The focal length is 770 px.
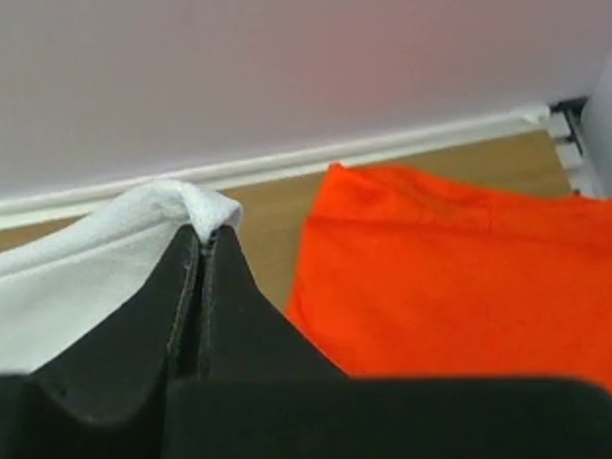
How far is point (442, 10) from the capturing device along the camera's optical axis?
510 millimetres

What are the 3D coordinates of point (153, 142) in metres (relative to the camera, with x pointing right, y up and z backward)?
(-0.118, 0.067, -0.585)

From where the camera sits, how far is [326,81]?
1.821 ft

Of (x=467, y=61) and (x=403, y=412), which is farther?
(x=467, y=61)

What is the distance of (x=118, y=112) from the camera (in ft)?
1.79

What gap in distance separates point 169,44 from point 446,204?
231mm

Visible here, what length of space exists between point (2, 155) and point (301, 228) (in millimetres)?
235

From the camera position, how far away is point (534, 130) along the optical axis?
0.63 meters

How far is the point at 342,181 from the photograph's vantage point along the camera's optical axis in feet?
1.93

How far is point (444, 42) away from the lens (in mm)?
540

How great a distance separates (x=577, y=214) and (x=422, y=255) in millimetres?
114

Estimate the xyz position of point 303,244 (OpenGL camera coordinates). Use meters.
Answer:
(-0.003, -0.010, -0.562)

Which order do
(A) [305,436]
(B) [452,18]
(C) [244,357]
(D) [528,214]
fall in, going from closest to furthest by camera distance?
(A) [305,436] < (C) [244,357] < (B) [452,18] < (D) [528,214]

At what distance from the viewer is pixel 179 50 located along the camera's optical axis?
0.50m

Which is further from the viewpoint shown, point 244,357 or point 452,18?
point 452,18

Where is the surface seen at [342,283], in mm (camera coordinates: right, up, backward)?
(24, -36, -540)

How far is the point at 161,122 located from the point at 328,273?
0.17 meters

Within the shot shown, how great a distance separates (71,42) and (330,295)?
0.791 feet

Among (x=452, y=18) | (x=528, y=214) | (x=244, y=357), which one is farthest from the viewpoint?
(x=528, y=214)

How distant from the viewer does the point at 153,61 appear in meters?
0.51

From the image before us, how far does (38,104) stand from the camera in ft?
1.72

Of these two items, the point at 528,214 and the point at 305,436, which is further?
the point at 528,214

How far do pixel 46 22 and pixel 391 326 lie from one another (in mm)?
296
